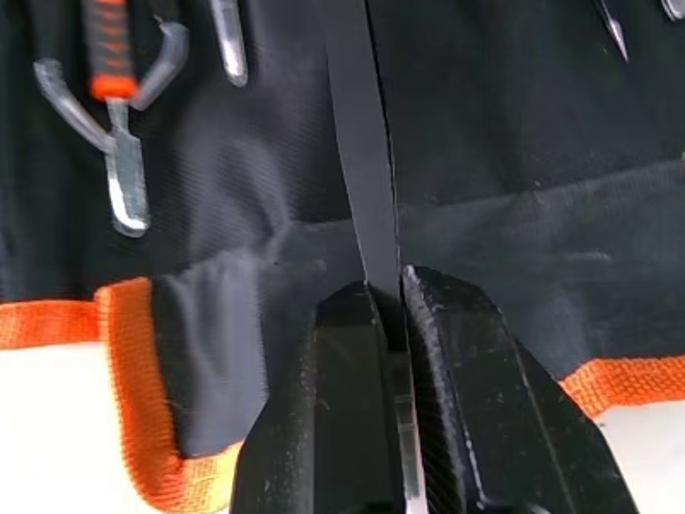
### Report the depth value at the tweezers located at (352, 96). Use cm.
11.9 centimetres.

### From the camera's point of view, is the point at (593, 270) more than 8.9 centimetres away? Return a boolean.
True

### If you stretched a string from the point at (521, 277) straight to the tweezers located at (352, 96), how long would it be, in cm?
5.5 centimetres.

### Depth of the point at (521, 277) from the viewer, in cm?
14.4 centimetres.

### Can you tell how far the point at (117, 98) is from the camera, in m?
0.156 metres.

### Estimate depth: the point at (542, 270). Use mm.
145 millimetres.

